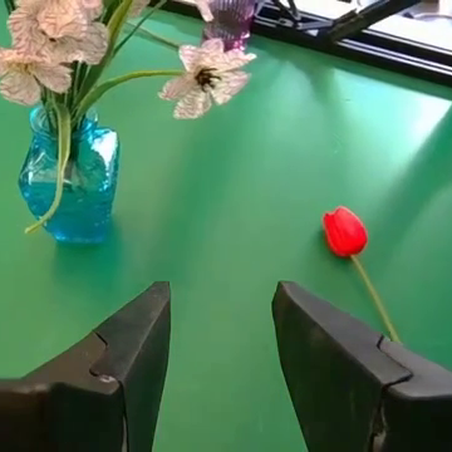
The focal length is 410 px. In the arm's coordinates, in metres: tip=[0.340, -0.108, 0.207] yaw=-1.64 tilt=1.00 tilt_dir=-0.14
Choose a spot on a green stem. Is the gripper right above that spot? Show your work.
Green stem: at (87, 101)
Spot straight below the gripper: (153, 445)
Offset right in the picture ≈ -0.060 m
Offset up in the picture ≈ 0.179 m
Picture right, in the arm's axes = (cos(yaw), sin(yaw)) = (cos(-1.64), sin(-1.64)) = (-0.069, -0.998)
Picture up, in the arm's axes = (-sin(yaw), cos(yaw)) = (0.998, -0.069)
Move = offset right * picture right + offset up * picture up = -0.060 * (-0.069, -0.998) + 0.179 * (0.998, -0.069) = (0.183, 0.048) m
New position = tip + move = (0.340, -0.108) + (0.183, 0.048) = (0.523, -0.060) m
Length of the move = sqrt(0.183^2 + 0.048^2) = 0.189 m
Lined up (within 0.02 m)? 0.189 >= 0.02, so no
